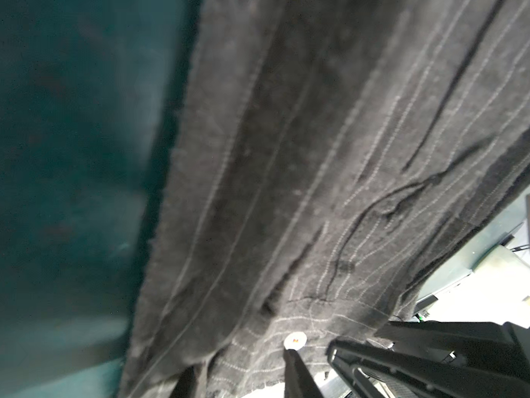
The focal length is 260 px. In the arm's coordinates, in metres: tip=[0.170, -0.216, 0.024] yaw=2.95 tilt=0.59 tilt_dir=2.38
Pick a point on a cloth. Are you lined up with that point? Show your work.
Cloth: at (392, 164)
Going straight down, the gripper lands at: (232, 349)
Gap right in the image ≈ 0.054 m
Gap up in the image ≈ 0.061 m
Image right, in the arm's axes = (cos(yaw), sin(yaw)) = (cos(2.95), sin(2.95)) = (-0.982, 0.190)
Image up, in the arm's axes = (-sin(yaw), cos(yaw)) = (-0.190, -0.982)
Move = gap right × image right + gap up × image up = 0.054 × (-0.982, 0.190) + 0.061 × (-0.190, -0.982) = (-0.065, -0.050) m
Goal = tip + move = (0.170, -0.216) + (-0.065, -0.050) = (0.105, -0.266) m
Length of the move = √((-0.065)² + (-0.050)²) = 0.082 m
Lined up (within 0.02 m)? 0.082 ≥ 0.02, so no
